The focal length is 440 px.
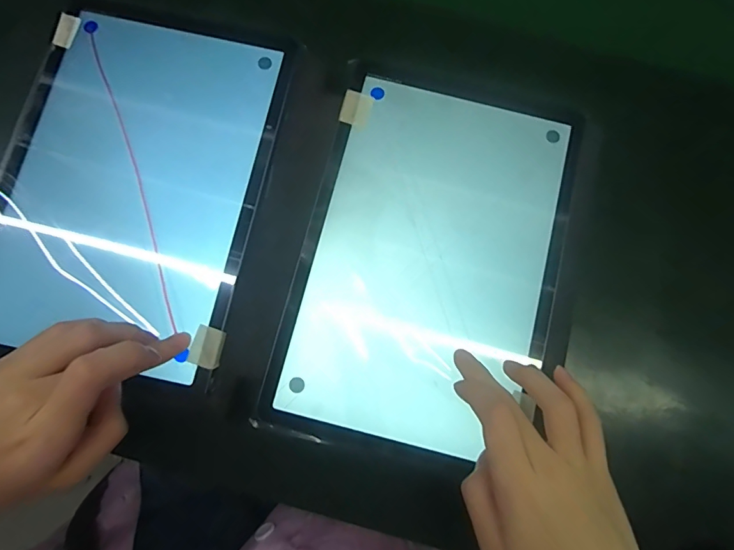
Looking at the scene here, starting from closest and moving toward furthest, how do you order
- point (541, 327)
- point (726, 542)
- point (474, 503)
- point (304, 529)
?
point (474, 503) < point (541, 327) < point (304, 529) < point (726, 542)

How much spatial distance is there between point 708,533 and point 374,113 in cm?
62.9

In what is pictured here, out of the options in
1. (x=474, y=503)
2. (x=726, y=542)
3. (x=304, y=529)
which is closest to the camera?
(x=474, y=503)

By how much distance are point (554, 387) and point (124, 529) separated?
41.5 centimetres

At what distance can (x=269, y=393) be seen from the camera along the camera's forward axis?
0.897 ft

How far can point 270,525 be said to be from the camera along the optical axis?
0.408m

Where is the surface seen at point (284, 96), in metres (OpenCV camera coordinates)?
(-0.056, -0.123, 0.304)

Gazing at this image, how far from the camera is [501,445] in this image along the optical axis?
0.218 meters

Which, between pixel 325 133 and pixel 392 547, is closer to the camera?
pixel 325 133

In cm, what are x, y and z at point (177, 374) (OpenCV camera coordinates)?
(-11.6, 6.1, 27.1)

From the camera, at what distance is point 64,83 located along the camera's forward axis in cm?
30.7

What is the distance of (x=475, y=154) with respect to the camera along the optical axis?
1.011 ft

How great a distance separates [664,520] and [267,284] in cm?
65.2

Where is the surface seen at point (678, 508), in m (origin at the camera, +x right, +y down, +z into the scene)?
(0.417, 0.312, 0.590)

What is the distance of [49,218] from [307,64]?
0.719 ft

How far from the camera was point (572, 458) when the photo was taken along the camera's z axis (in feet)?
0.718

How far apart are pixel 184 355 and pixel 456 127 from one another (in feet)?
0.773

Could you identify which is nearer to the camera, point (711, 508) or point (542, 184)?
point (542, 184)

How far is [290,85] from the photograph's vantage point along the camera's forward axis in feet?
1.001

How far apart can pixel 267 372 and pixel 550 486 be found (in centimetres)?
16.8

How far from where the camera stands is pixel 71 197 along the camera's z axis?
32.9cm

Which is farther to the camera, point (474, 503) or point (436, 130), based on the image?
point (436, 130)

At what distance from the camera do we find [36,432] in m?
0.197
